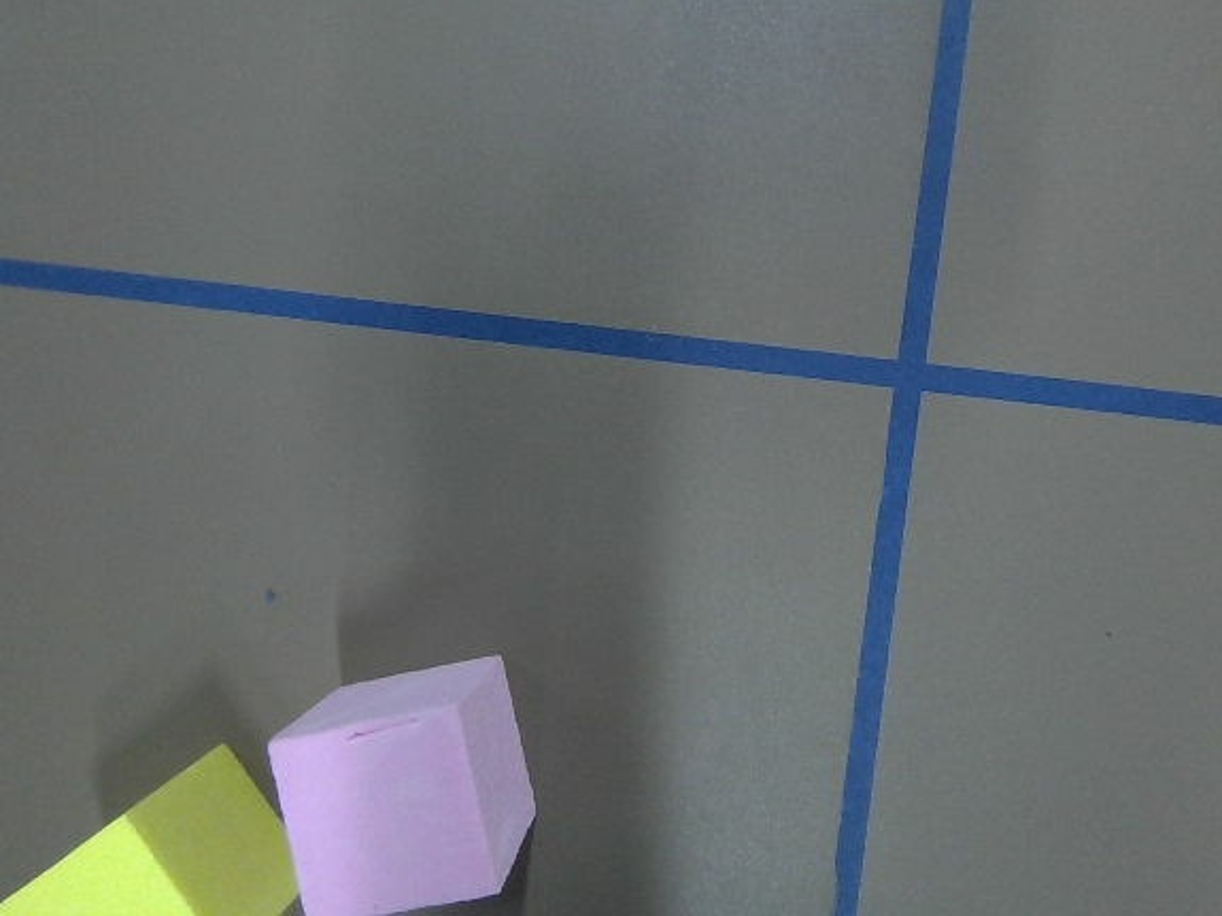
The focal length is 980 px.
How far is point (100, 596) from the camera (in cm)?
37.3
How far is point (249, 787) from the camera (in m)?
0.365
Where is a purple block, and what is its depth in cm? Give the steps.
Location: (404, 778)
Opposite edges: (286, 820), (522, 767)
Size in pixels = √((522 − 286)² + (820 − 767)²) = 242 px
Real size ≈ 7.8 cm
Depth = focal length × real size ÷ size in pixels = 980 × 7.8 ÷ 242 = 31.6 cm
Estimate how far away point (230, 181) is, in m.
0.367
